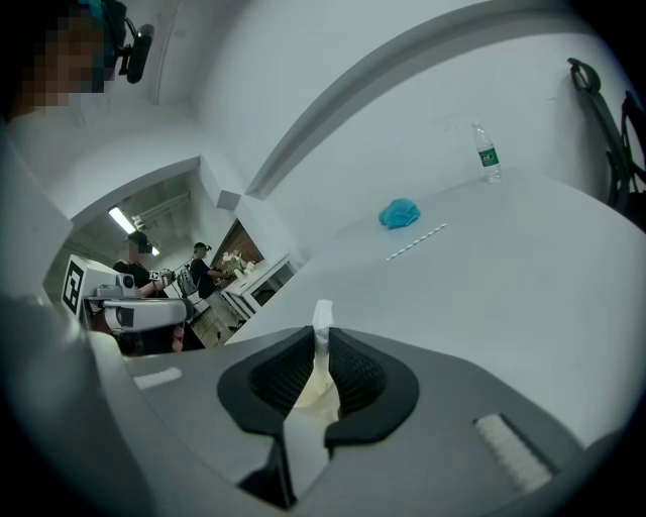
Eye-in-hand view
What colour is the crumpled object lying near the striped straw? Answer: The crumpled object is blue.
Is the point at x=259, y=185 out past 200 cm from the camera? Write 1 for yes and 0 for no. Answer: 0
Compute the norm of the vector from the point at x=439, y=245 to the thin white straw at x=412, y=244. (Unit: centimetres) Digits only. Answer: 7.6
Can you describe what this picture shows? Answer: A black gripper holds a crumpled white item over a table with several objects on it, while people stand in the room behind.
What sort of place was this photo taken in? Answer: An indoor room with white walls
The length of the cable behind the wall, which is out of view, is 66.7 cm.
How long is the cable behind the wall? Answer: The cable behind the wall is 66.7 cm long.
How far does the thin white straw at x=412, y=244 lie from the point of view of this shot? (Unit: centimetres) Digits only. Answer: 36.6
